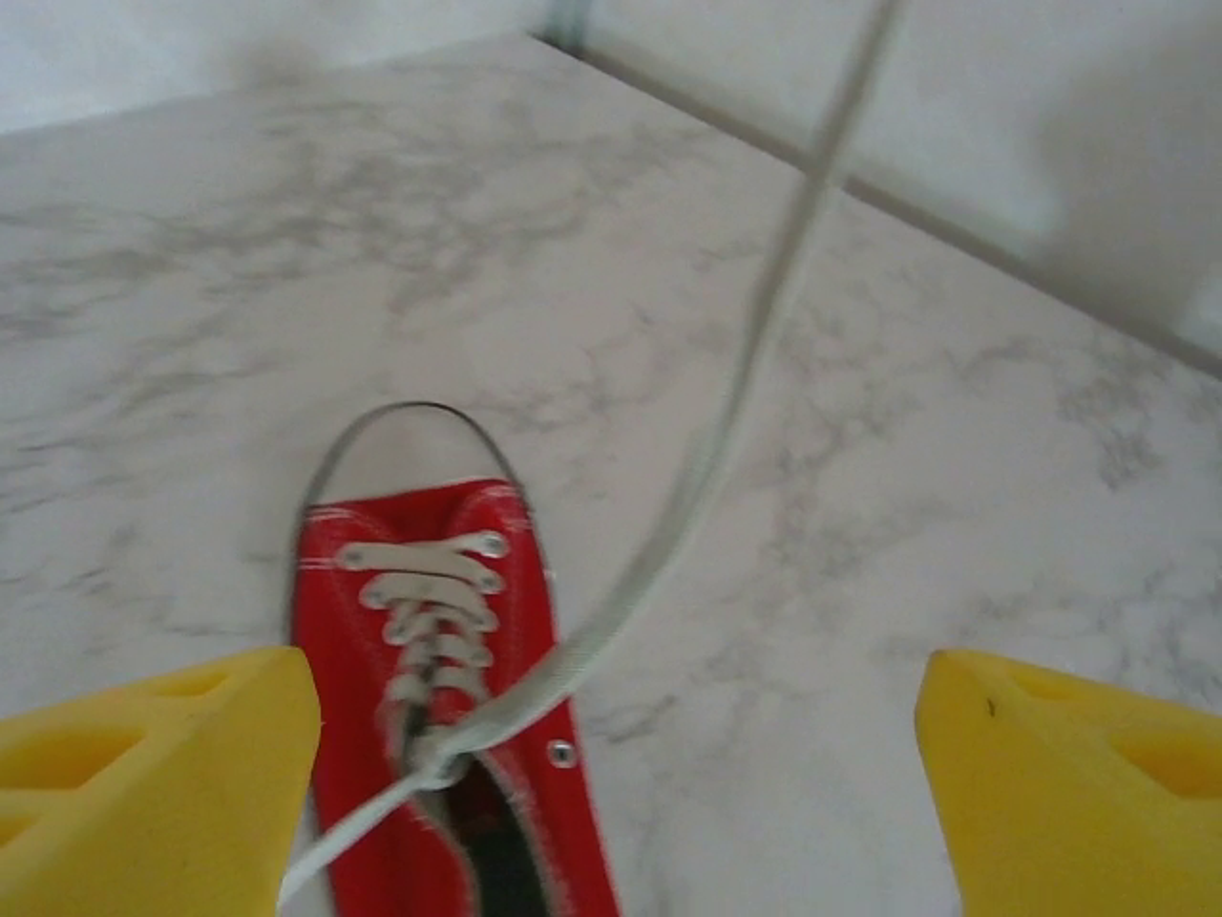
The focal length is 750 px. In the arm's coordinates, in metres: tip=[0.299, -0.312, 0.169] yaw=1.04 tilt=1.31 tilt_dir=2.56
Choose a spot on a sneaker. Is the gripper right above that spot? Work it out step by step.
Sneaker: at (516, 650)
Spot straight below the gripper: (534, 898)
Error right in the image: about -0.010 m
Error up in the image: about 0.070 m
Image right, in the arm's axes = (cos(yaw), sin(yaw)) = (cos(1.04), sin(1.04)) = (0.506, 0.862)
Image up, in the arm's axes = (-sin(yaw), cos(yaw)) = (-0.862, 0.506)
Move = error right * image right + error up * image up = -0.010 * (0.506, 0.862) + 0.070 * (-0.862, 0.506) = (-0.065, 0.027) m
Target = tip + move = (0.299, -0.312) + (-0.065, 0.027) = (0.234, -0.285) m
Length of the move = sqrt((-0.065)^2 + 0.027^2) = 0.070 m
Lined up (within 0.02 m)? 0.070 >= 0.02, so no
